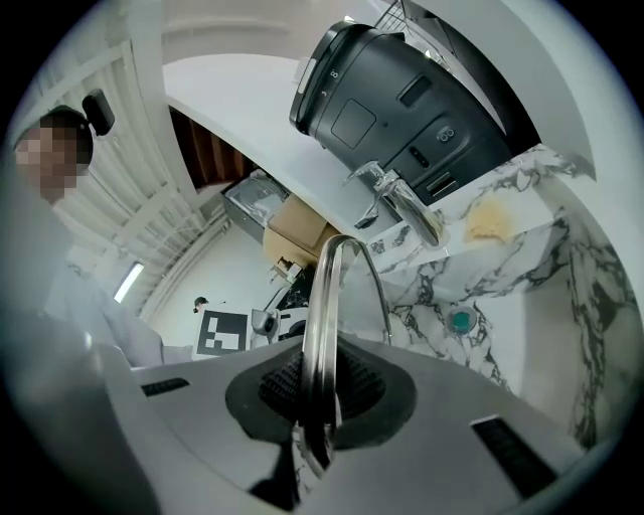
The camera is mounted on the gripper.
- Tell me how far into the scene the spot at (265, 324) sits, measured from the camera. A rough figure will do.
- 17 cm
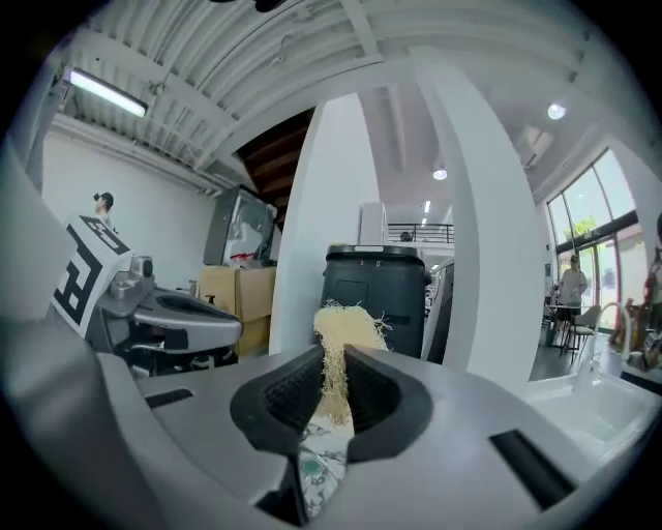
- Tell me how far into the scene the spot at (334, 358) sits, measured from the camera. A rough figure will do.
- 10 cm
